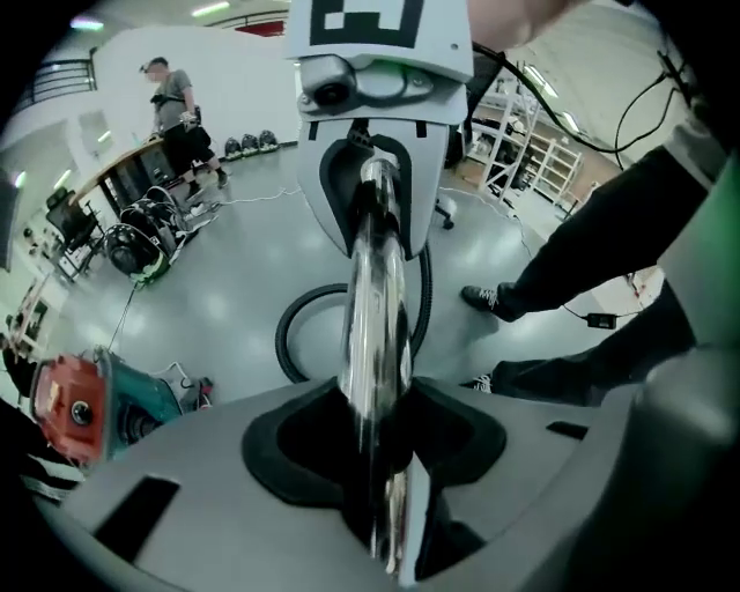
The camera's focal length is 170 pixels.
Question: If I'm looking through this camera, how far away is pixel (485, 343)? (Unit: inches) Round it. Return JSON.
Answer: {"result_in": 24}

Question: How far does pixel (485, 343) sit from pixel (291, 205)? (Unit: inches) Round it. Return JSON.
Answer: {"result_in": 57}

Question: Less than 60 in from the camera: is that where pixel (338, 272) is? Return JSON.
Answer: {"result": true}

